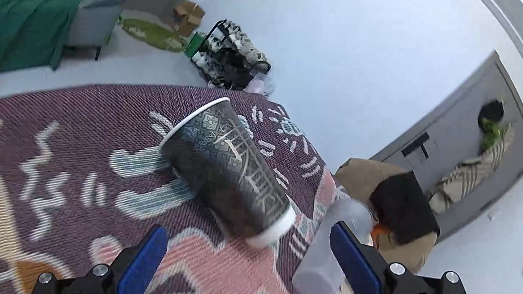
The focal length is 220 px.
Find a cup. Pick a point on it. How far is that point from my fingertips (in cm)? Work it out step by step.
Where the fingertips would meet: at (249, 223), depth ≈ 12.9 cm
Cup: at (227, 167), depth ≈ 18.6 cm
Ahead = object depth - fingertip depth = 18.6 - 12.9 = 5.7 cm
Right of the fingertips ≈ -1.8 cm
Down from the fingertips ≈ -3.2 cm
Distance = √(ahead² + right² + down²) = √(5.7² + (-1.8)² + (-3.2)²) = 6.8 cm
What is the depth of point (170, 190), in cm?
20.8
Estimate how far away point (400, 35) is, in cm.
107.8
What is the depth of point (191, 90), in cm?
29.0
